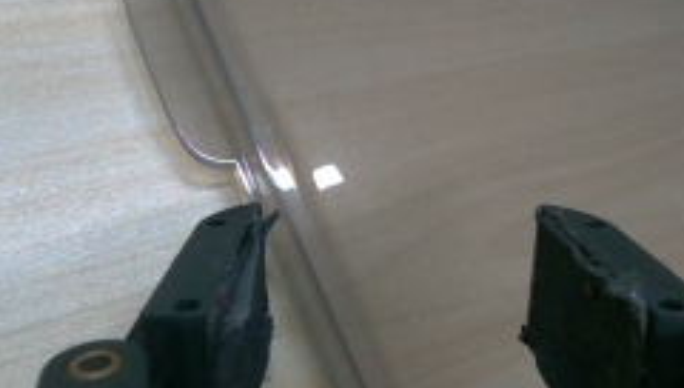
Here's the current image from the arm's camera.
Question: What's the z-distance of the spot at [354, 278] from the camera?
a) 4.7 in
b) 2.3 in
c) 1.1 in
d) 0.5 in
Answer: a

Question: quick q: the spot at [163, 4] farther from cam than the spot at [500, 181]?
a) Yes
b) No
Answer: b

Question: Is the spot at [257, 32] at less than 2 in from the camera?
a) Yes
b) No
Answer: b

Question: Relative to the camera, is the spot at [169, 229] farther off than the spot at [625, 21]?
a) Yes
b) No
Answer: b

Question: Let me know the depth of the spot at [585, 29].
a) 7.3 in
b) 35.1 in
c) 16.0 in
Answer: a

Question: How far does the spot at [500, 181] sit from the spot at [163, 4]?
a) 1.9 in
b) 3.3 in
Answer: b

